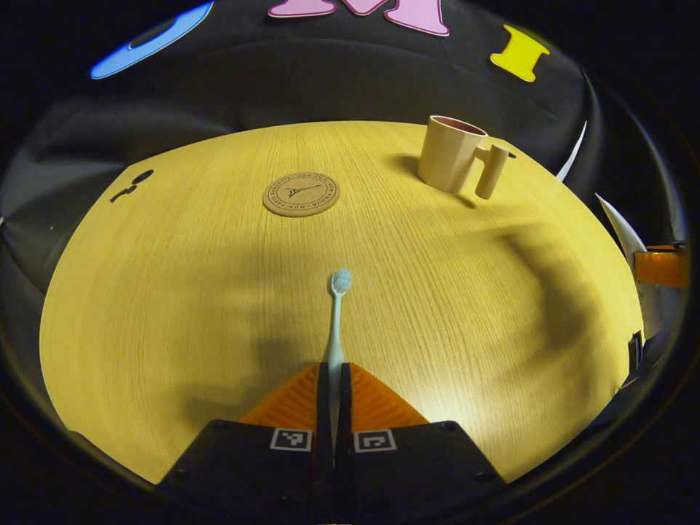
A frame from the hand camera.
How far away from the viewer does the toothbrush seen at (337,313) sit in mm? roughly 163 mm
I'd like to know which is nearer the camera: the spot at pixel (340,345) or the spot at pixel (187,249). the spot at pixel (340,345)
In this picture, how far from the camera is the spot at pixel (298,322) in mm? roughly 160 mm
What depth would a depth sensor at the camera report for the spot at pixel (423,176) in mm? roughly 274 mm
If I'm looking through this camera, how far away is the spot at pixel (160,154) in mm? roughly 351 mm
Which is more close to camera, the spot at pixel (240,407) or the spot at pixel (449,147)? the spot at pixel (240,407)
